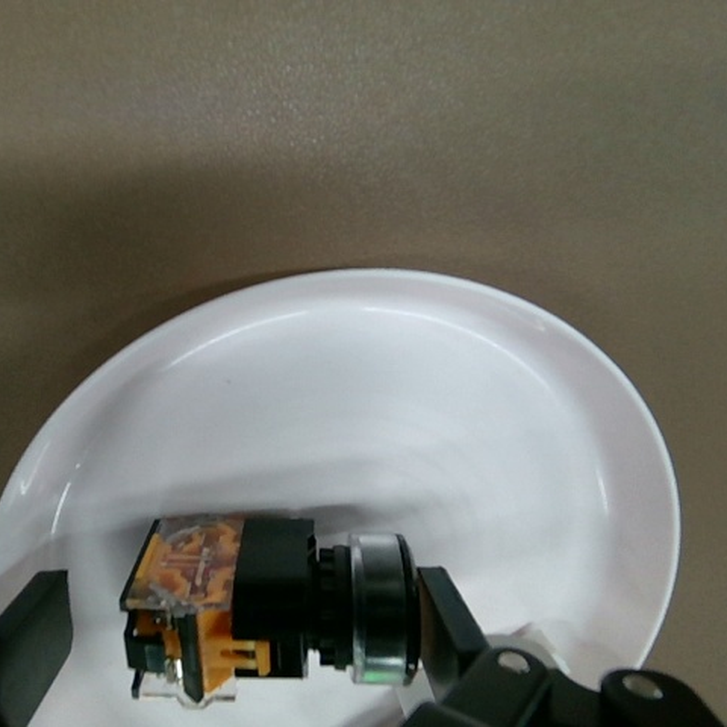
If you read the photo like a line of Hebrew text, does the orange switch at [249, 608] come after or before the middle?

After

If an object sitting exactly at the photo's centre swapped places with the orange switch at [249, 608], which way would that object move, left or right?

Left

